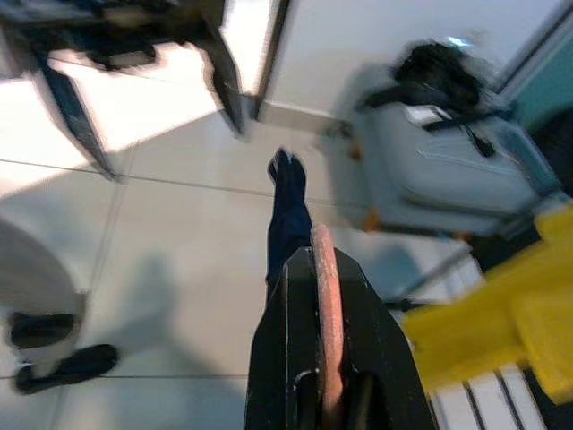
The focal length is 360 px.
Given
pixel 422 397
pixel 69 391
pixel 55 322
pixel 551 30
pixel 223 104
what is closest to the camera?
pixel 422 397

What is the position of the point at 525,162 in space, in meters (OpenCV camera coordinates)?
(0.667, -0.131, 0.993)

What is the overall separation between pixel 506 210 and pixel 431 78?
40.5 cm

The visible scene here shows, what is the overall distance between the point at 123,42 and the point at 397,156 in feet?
2.60

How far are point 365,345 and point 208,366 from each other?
34.26 inches

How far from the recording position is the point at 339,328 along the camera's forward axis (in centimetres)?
6.7

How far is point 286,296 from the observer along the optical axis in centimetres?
7.5

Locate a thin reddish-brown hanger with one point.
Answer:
(324, 305)

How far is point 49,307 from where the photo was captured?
470 millimetres

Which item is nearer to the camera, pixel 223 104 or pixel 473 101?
pixel 223 104

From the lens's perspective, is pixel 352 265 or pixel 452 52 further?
pixel 452 52

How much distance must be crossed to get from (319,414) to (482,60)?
116.3cm

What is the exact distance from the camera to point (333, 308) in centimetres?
6.9

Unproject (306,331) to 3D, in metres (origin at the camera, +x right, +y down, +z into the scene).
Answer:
(0.004, 0.022, 0.067)

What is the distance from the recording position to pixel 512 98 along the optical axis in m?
1.26

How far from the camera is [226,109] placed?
9.45 inches

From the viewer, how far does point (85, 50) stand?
191 mm

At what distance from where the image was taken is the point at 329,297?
2.78 inches
